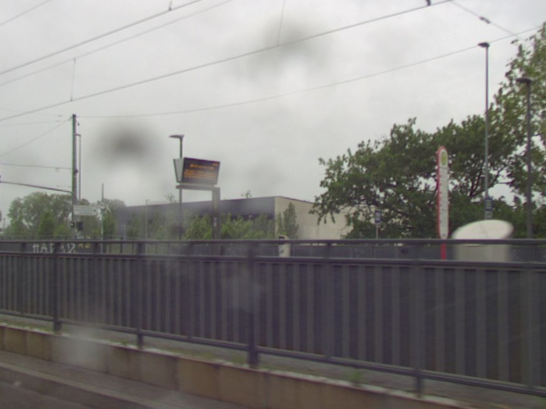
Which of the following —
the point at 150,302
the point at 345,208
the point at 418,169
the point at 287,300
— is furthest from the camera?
the point at 345,208

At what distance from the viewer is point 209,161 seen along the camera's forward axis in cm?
2133

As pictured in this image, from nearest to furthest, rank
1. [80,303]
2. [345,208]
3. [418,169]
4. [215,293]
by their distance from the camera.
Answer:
1. [215,293]
2. [80,303]
3. [418,169]
4. [345,208]

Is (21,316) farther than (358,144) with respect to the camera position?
No

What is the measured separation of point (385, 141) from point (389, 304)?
108 feet

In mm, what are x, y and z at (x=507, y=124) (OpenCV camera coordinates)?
(10726, -3562, 30773)

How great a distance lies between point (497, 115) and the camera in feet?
101

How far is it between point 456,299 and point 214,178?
17.9 meters

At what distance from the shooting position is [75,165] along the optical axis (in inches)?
2132

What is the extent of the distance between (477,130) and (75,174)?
112ft

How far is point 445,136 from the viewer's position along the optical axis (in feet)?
107

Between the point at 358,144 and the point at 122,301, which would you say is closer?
the point at 122,301

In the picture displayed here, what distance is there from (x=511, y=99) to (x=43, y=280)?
26887 millimetres

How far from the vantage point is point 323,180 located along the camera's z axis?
35.1m

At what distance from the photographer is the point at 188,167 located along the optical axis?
20901 millimetres

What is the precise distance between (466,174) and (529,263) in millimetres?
18578

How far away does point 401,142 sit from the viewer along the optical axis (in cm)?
3499

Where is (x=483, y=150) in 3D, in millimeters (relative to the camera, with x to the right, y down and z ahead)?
(10368, -2612, 33023)

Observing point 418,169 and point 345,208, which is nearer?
point 418,169

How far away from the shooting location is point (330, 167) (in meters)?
38.3

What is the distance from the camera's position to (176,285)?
571cm

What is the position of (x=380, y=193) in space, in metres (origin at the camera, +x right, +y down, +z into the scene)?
(6.20, -0.60, 38.67)

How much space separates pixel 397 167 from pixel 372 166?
143cm
